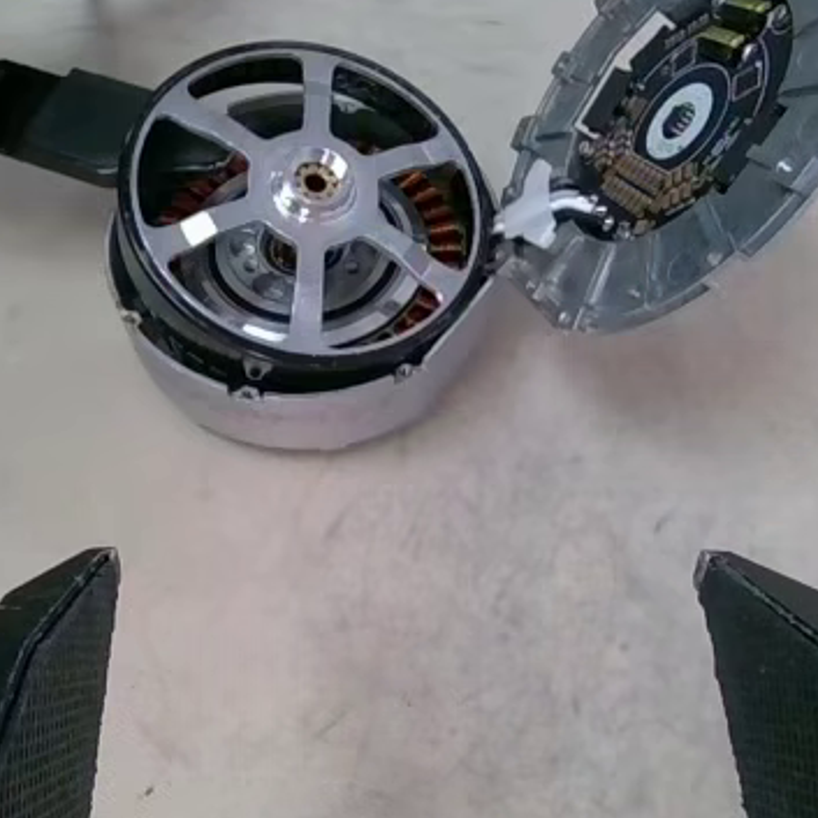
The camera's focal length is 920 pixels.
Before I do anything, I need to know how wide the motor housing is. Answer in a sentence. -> Measured across, the motor housing comes to 3.3 in.
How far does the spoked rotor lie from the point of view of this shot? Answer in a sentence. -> The spoked rotor is at a depth of 7.9 in.
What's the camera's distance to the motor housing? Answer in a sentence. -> Along the camera's viewing axis, the motor housing is 7.8 in out.
